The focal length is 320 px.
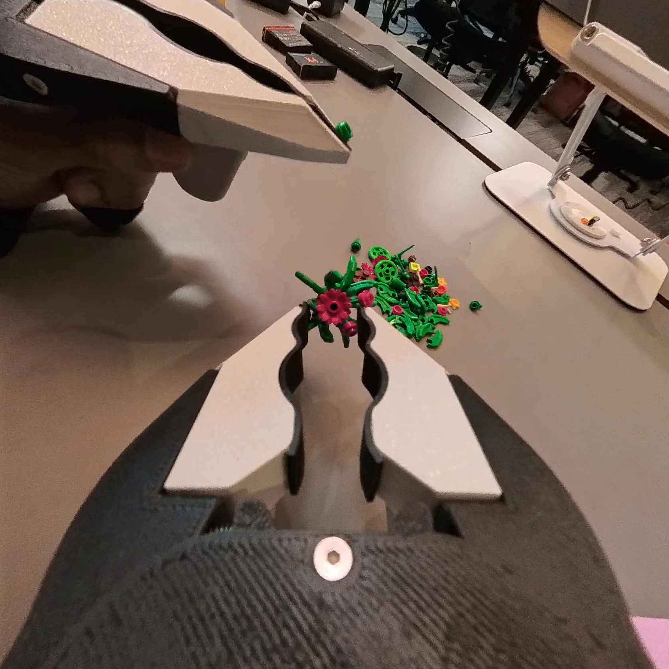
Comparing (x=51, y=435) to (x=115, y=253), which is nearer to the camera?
(x=51, y=435)

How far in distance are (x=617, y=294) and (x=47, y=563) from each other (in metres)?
0.468

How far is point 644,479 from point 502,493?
0.244 meters

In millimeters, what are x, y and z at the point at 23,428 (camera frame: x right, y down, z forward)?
(-131, 40, 135)

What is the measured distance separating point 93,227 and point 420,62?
0.634m

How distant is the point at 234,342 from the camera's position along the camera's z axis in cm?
18.4

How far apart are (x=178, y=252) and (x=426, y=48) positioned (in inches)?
143.66

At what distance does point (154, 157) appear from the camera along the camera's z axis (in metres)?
0.125

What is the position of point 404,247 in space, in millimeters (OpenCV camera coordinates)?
(60, -75, 277)

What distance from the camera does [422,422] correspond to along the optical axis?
78 mm

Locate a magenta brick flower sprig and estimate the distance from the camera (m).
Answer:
(333, 305), 0.139 m

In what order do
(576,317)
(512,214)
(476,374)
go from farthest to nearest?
(512,214) → (576,317) → (476,374)

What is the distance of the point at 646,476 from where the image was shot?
8.59 inches

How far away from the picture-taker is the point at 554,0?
0.290m

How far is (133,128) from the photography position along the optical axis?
11.9cm

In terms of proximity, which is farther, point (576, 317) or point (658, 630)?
point (576, 317)

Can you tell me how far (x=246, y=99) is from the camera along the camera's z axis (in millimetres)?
110

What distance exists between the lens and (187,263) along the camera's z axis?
20.3 centimetres
